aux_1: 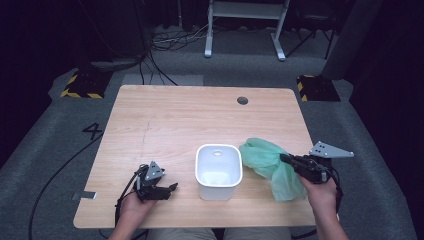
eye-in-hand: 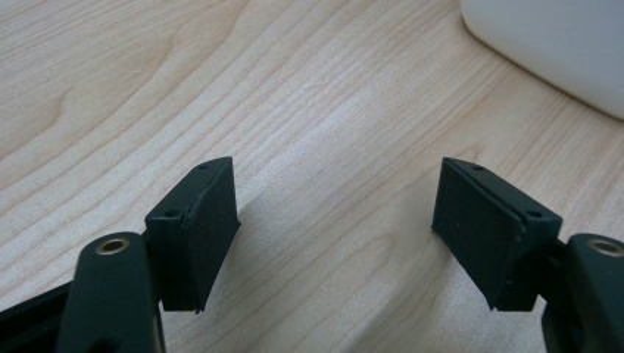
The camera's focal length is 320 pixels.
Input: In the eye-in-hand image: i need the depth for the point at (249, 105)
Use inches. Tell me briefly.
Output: Somewhere near 5 inches.
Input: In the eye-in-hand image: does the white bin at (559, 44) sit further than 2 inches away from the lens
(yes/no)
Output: yes
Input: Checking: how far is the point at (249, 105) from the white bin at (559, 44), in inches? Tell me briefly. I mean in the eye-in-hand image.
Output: Close to 5 inches.
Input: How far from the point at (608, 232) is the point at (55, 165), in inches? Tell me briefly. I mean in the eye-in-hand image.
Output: Just about 8 inches.
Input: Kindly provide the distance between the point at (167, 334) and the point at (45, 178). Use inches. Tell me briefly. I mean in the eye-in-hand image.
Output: Looks like 3 inches.
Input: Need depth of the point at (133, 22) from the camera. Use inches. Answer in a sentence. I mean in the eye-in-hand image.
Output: I'd estimate 6 inches.
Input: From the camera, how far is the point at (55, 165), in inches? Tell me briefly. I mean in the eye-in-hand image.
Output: Estimated at 4 inches.
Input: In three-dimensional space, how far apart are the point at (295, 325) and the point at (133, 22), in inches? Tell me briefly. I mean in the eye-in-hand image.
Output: 6 inches
